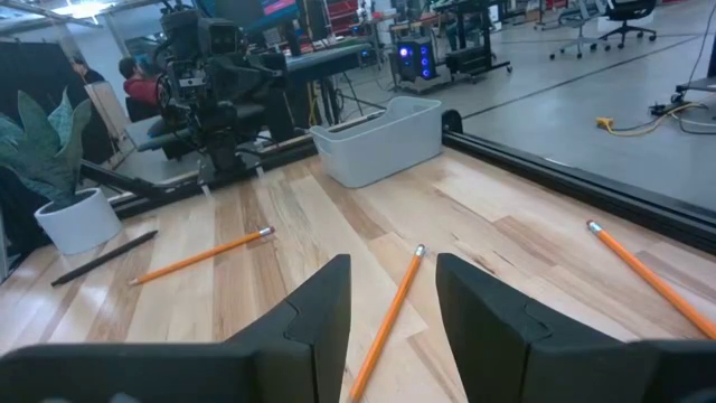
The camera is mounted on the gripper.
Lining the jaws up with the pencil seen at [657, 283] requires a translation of 21 cm right and 10 cm down.
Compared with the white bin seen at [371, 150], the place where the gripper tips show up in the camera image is lower.
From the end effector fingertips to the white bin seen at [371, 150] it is 44 cm.
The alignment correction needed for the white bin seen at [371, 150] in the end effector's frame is 1 cm right and 6 cm down.
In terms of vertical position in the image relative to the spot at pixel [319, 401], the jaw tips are further up.
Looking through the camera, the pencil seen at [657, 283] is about 27 cm away.
